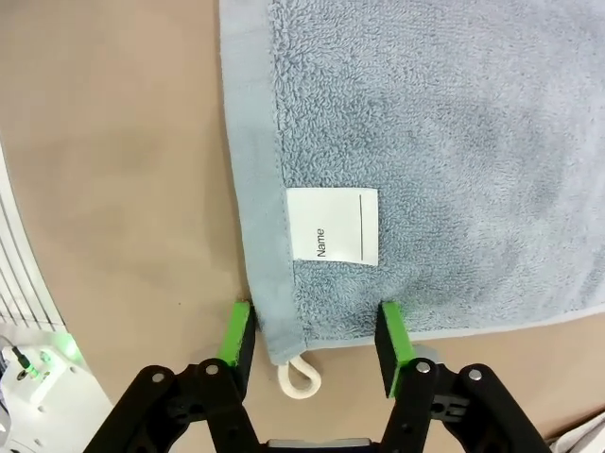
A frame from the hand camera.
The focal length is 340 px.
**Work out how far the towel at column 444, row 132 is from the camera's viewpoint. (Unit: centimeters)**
11.5 centimeters

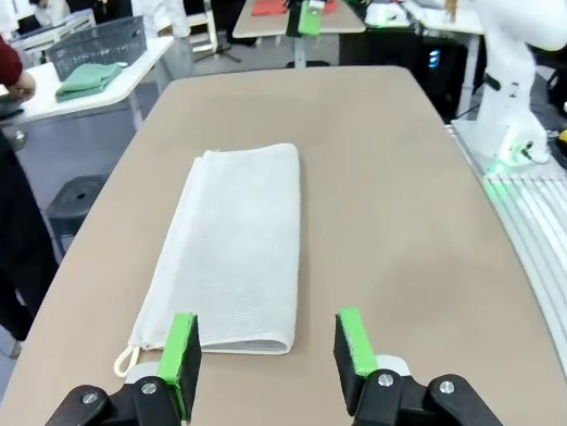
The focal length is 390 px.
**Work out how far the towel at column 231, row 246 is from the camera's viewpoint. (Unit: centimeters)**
47.9 centimeters

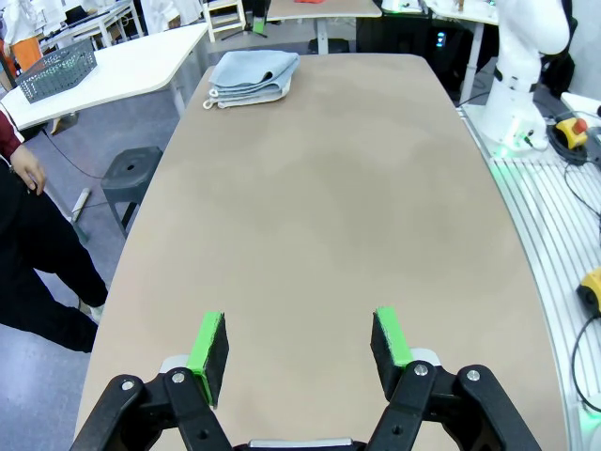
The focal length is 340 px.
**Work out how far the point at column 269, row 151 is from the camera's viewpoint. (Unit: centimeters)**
58.5 centimeters

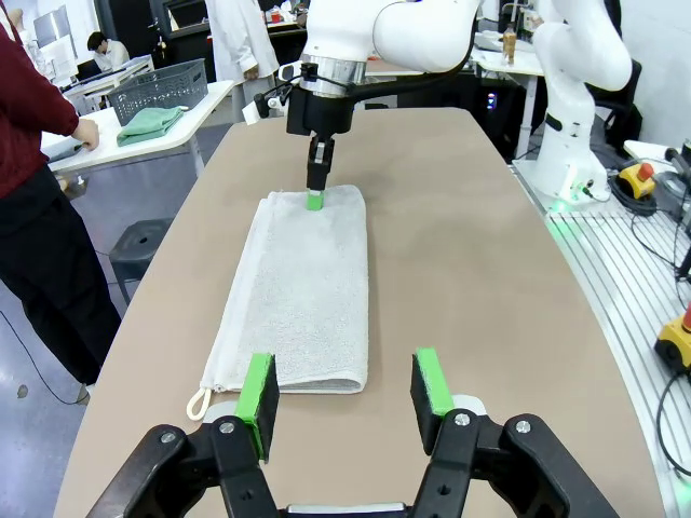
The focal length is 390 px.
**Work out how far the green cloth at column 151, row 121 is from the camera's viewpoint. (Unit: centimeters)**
94.7 centimeters

